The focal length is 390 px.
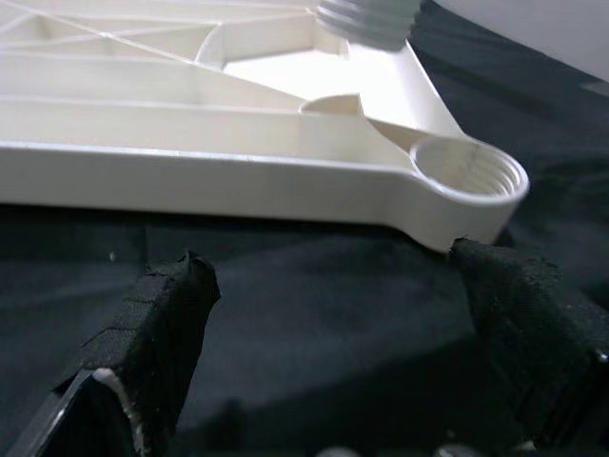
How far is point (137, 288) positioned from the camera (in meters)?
0.077

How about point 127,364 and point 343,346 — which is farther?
point 343,346

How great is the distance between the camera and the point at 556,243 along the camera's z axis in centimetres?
17.5

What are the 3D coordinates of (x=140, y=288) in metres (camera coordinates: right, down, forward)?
(-0.034, 0.012, 0.077)

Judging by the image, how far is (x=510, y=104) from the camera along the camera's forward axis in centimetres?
29.2

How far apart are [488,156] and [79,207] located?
0.611 feet

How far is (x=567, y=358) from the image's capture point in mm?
63

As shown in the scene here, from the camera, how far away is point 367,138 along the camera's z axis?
0.590 feet

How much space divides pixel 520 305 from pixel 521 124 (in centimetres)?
23.5

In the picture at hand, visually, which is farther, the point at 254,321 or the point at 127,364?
the point at 254,321

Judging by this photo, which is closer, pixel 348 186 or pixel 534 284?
pixel 534 284

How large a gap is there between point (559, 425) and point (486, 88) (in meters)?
0.306

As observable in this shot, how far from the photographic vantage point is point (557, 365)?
0.214 feet

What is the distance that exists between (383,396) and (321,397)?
2.1cm

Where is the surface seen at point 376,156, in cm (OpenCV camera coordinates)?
(3.2, -3.3, 18.0)

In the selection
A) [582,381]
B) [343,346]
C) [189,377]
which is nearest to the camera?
[582,381]

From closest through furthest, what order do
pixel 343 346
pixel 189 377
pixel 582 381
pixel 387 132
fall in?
1. pixel 582 381
2. pixel 189 377
3. pixel 343 346
4. pixel 387 132

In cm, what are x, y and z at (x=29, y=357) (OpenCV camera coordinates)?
(-9.2, 4.3, 12.6)

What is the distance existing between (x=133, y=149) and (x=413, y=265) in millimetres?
127

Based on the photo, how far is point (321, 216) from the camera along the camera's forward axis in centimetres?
17.4

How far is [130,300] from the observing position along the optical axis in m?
0.073

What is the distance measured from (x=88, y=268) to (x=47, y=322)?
1.01 inches

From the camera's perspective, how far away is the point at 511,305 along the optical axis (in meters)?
0.078
